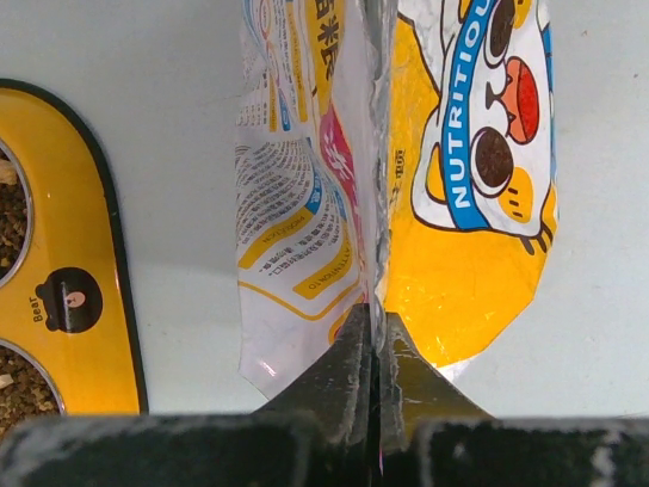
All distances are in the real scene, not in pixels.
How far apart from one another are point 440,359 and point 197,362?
0.314m

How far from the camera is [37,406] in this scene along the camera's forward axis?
46.2cm

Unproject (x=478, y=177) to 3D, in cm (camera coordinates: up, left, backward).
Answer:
(2.4, -5.7, -18.4)

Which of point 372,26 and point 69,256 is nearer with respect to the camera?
point 372,26

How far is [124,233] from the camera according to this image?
1.466 ft

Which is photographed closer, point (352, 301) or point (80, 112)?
point (352, 301)

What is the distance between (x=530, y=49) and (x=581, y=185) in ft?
0.572

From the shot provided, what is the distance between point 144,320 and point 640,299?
389 mm

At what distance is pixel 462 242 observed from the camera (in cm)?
17.4

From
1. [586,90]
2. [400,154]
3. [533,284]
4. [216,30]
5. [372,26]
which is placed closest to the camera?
[372,26]

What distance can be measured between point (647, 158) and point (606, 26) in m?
0.093

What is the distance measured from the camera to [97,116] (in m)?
0.444

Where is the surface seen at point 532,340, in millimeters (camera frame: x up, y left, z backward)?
(-71, -153, -360)

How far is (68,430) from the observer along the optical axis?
36 millimetres

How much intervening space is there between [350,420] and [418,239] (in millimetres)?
98

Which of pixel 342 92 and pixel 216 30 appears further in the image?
pixel 216 30

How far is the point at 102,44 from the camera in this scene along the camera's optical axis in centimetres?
43.7

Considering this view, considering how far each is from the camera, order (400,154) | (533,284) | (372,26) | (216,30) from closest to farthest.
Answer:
(372,26) < (400,154) < (533,284) < (216,30)

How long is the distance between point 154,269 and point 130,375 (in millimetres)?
93

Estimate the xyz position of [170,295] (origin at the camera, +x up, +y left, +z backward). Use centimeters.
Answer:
(-4.3, 12.6, -44.0)

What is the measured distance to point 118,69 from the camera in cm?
43.4

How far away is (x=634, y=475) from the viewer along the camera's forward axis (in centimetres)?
2.9

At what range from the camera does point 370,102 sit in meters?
0.132
